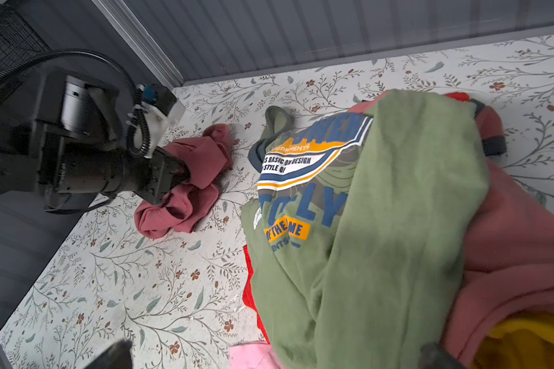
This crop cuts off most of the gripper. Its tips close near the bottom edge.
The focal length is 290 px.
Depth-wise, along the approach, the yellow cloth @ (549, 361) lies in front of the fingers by 2 inches.
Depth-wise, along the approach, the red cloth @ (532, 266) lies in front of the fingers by 2 inches.
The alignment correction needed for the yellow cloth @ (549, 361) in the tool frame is 7 inches to the right and 3 inches down.
